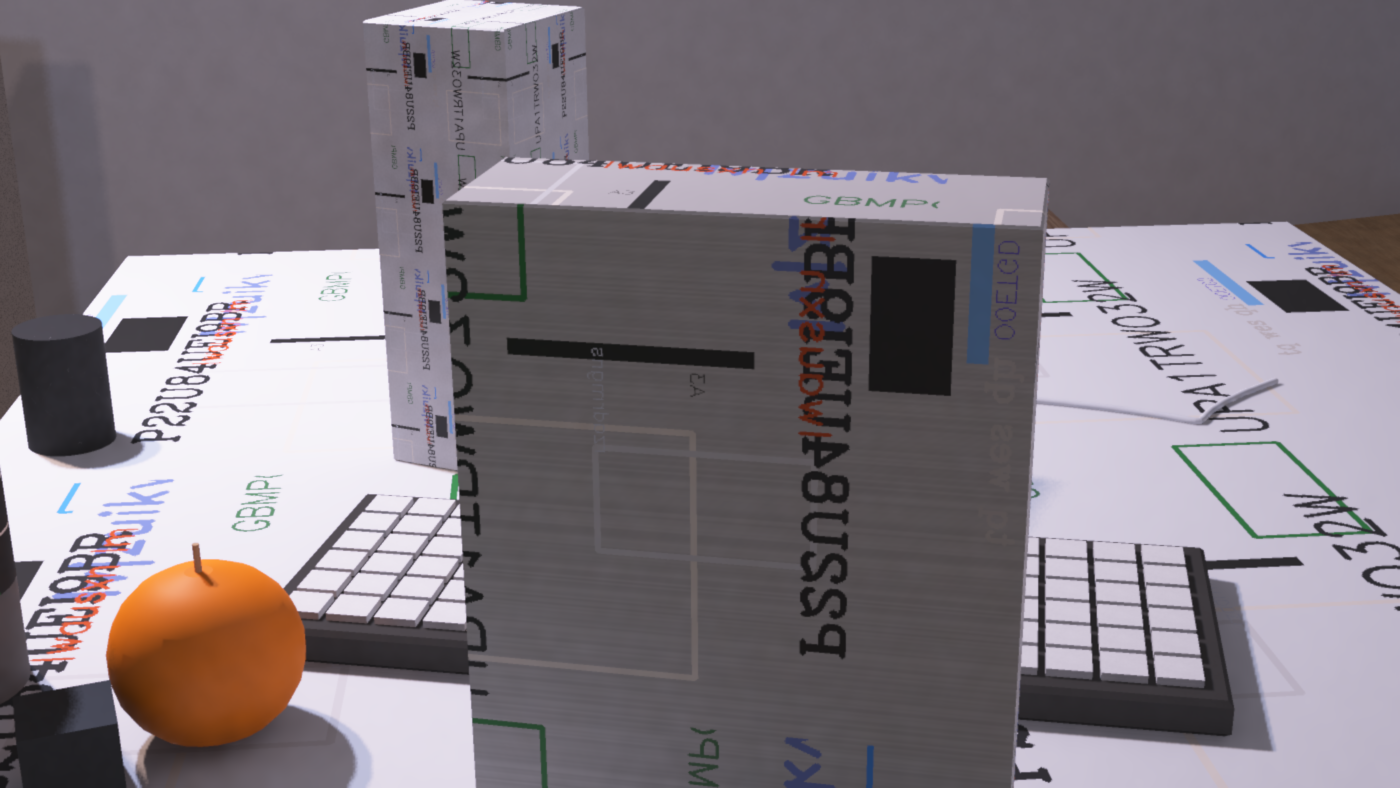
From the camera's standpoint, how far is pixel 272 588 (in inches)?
24.52

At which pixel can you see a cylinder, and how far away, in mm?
(64,384), 869 mm

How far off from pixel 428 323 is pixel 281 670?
0.851 feet

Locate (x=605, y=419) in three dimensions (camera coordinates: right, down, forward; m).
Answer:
(-0.026, 0.007, 0.506)

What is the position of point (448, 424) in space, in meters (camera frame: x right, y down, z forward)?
(-0.118, 0.014, 0.852)

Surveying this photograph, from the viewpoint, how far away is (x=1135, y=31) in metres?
4.463

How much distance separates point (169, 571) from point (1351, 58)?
4575 millimetres

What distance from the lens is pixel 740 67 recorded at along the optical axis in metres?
4.156

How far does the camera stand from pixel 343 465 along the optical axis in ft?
2.845

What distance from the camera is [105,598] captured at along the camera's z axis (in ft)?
2.412

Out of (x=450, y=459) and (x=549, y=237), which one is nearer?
(x=549, y=237)

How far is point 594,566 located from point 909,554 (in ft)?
0.297

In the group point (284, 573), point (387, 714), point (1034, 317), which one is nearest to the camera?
point (1034, 317)

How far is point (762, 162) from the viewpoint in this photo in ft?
13.942

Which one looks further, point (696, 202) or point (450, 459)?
point (450, 459)

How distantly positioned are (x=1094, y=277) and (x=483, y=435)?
71.6 cm

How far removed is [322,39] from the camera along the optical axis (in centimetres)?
383.1

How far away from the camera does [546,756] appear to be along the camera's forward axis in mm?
548
